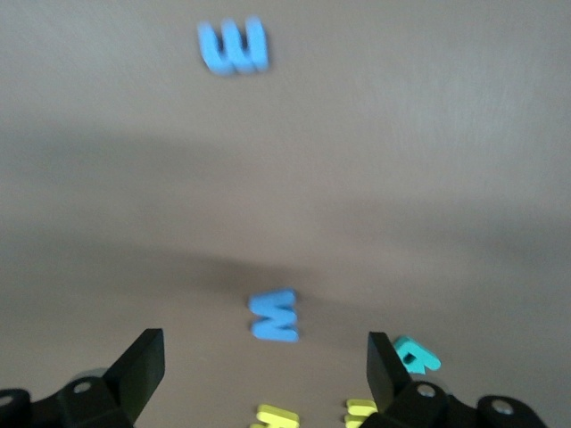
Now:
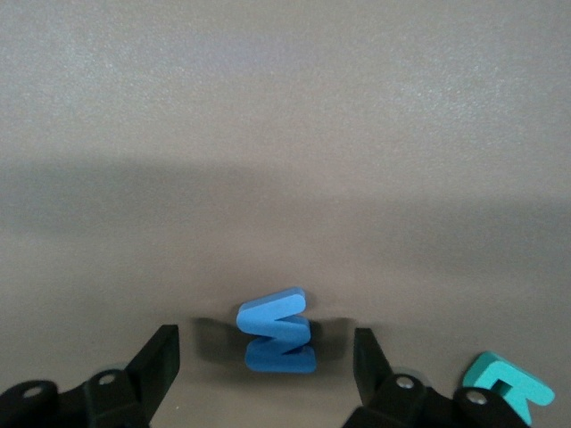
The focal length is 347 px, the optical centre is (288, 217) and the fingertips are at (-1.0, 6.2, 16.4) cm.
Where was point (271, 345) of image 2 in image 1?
[269, 322]
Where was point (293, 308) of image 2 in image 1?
[286, 300]
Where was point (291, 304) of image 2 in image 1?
[284, 298]
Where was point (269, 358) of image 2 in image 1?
[267, 330]
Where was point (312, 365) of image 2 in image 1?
[296, 336]
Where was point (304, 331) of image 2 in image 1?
[293, 315]
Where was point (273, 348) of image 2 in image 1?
[270, 324]
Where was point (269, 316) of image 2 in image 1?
[269, 304]
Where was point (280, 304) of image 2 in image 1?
[277, 297]
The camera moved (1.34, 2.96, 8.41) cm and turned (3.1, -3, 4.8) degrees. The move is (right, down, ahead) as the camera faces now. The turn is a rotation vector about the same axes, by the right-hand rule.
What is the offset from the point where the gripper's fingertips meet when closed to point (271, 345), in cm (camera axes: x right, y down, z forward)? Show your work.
Match in image 1: (269, 322)
Lens distortion: small
Corrected for the turn = (269, 322) rotated by (-3.1, 3, -4.8) degrees = (297, 343)
Shift in x = 297 − 271 = 26 px
Pixels from centre = 297 − 288 = 9 px
Depth = (focal length × move right − pixels from centre × move ahead) / shift = (347 × 1.34 − 9 × 8.41) / 26 = (464.98 − 75.69) / 26 = 389.29 / 26 = 15.0 cm
Right of the camera = (x − centre x) × depth / focal length = (271 − 288) × 15.0 / 347 = -0.7 cm
Down from the camera = (y − centre y) × depth / focal length = (345 − 217) × 15.0 / 347 = 5.5 cm
From the fingertips = (right, down, depth) − fingertips = (-0.7, 5.5, 15.0) − (-1.0, 6.2, 16.4) = (0.3, -0.7, -1.4) cm
Between the fingers? yes
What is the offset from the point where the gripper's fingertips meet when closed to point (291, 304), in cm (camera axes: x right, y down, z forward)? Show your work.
Match in image 1: (284, 298)
Lens distortion: small
Corrected for the turn = (284, 298) rotated by (-3.1, 3, -4.8) degrees = (310, 317)
Shift in x = 310 − 291 = 19 px
Pixels from centre = 310 − 288 = 22 px
Depth = (focal length × move right − pixels from centre × move ahead) / shift = (347 × 1.34 − 22 × 8.41) / 19 = (464.98 − 185.02) / 19 = 279.96 / 19 = 14.7 cm
Right of the camera = (x − centre x) × depth / focal length = (291 − 288) × 14.7 / 347 = 0.1 cm
Down from the camera = (y − centre y) × depth / focal length = (304 − 217) × 14.7 / 347 = 3.7 cm
From the fingertips = (right, down, depth) − fingertips = (0.1, 3.7, 14.7) − (-1.0, 6.2, 16.4) = (1.1, -2.5, -1.7) cm
Between the fingers? no
